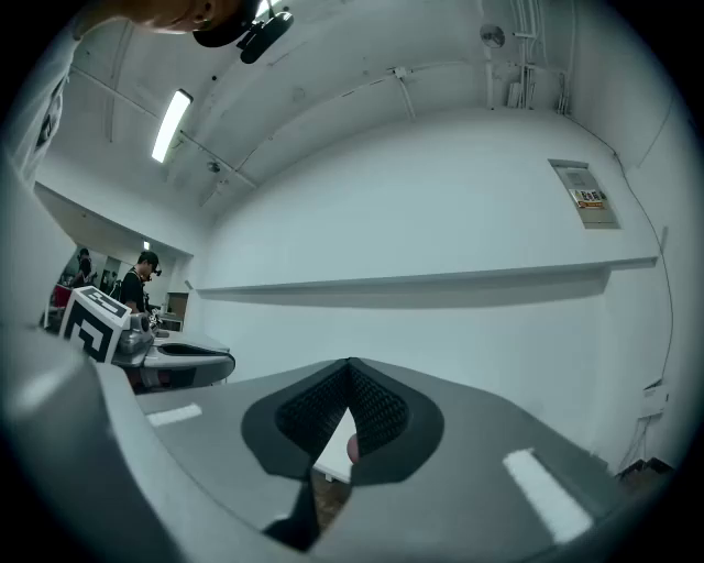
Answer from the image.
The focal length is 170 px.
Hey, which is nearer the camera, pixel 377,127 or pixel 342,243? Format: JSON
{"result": "pixel 342,243"}

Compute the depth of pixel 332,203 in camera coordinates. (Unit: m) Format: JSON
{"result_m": 1.24}

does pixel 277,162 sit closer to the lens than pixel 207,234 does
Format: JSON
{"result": true}

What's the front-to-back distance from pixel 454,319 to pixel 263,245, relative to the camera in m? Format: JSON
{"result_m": 0.79}

